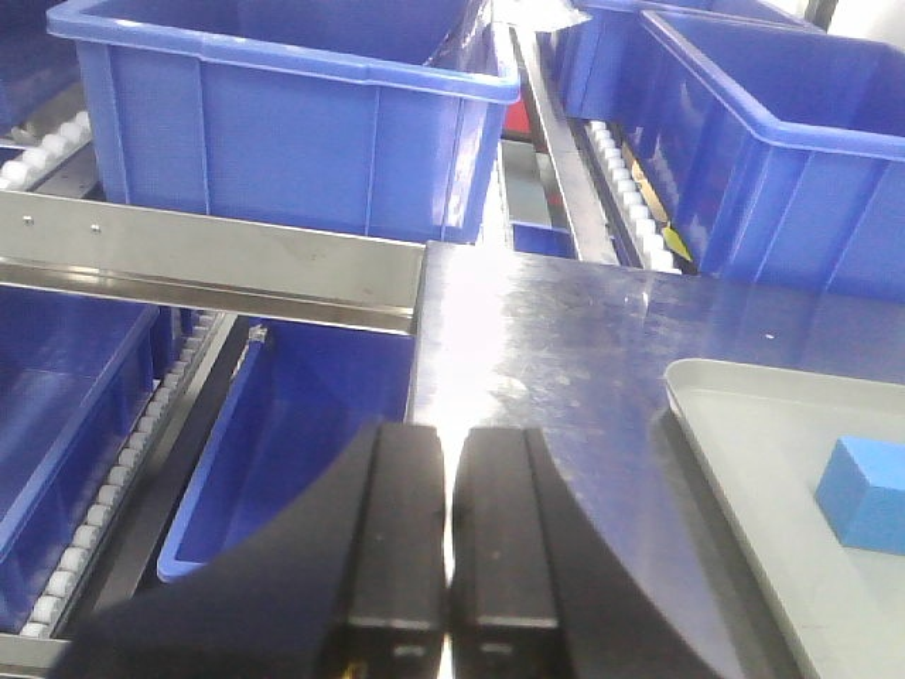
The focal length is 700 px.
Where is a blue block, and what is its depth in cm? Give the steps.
Position in the image: (866, 490)
Edge pixels: (860, 439), (860, 548)
Apparent span = 548 − 439 = 109 px
Real span ≈ 4.7 cm
Depth = focal length × real span / apparent span = 700 × 4.7 / 109 = 30.2 cm
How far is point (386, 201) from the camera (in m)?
0.580
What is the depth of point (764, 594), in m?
0.281
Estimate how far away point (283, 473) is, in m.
1.044
